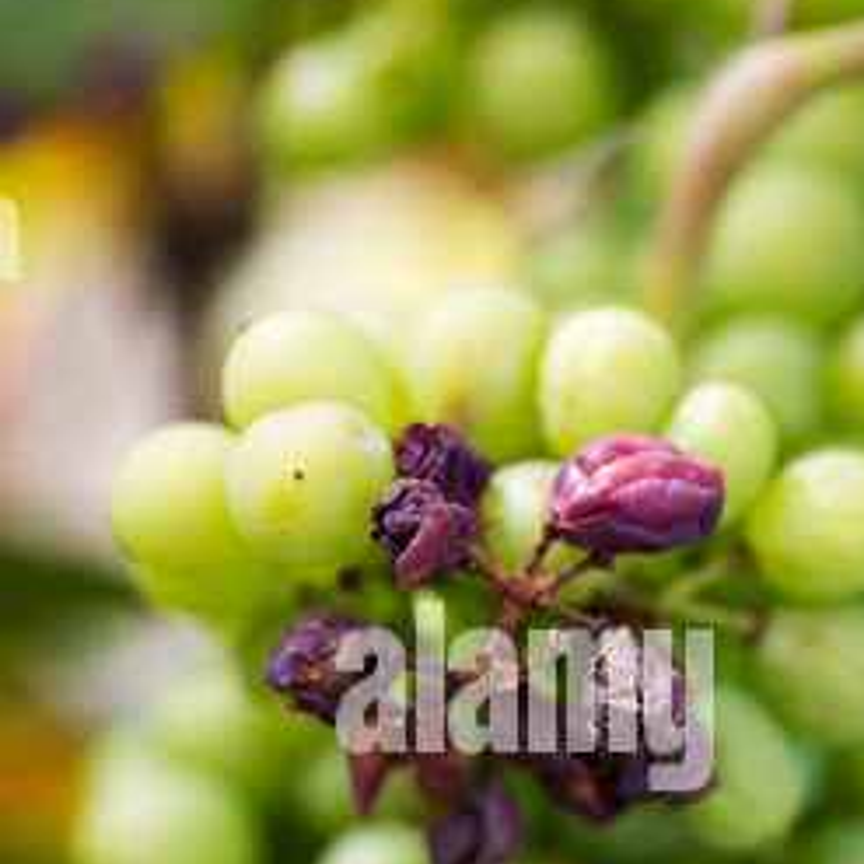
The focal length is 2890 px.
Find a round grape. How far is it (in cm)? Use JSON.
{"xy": [302, 369], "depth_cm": 20.4}
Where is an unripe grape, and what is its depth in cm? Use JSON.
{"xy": [169, 844], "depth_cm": 24.4}
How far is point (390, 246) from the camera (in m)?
0.345
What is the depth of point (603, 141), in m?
0.271
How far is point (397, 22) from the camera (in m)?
0.269
